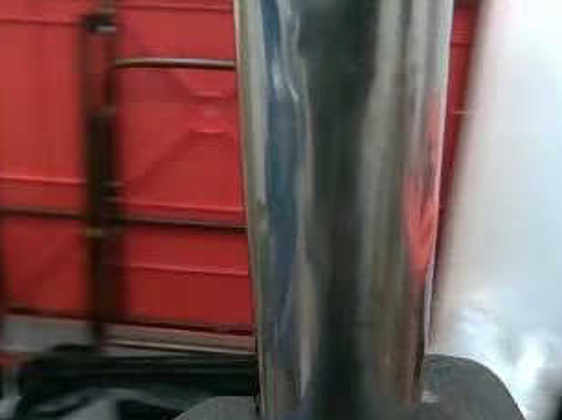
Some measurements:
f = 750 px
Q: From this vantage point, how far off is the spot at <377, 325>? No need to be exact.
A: ~0.07 metres
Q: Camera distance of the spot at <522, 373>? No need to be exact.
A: ~1.26 metres
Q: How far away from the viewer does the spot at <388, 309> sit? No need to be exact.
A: ~0.07 metres
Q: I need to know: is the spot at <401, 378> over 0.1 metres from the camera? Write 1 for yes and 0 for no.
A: 0
